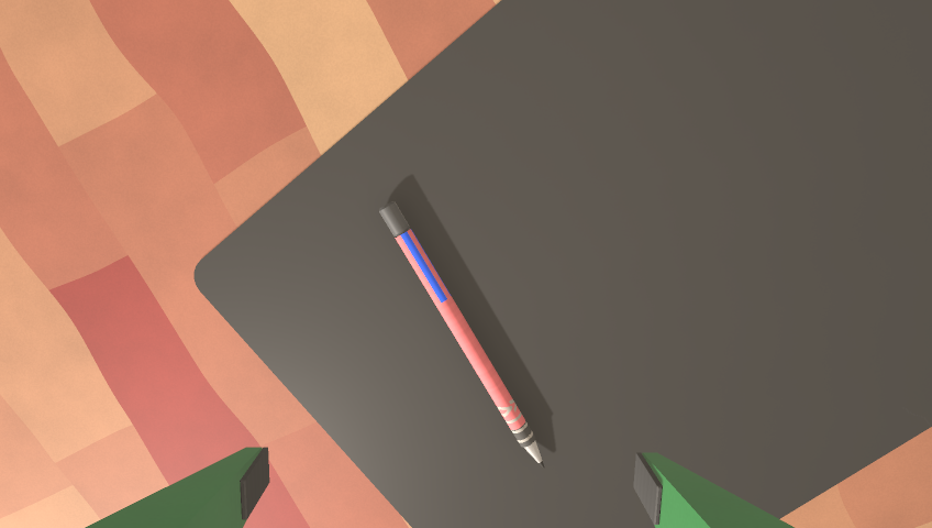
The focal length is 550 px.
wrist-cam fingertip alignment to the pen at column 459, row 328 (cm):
right by 0.2, then up by 1.5
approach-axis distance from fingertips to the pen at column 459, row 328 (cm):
8.3
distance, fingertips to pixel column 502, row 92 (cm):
14.2
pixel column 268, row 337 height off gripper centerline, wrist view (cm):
up by 0.8
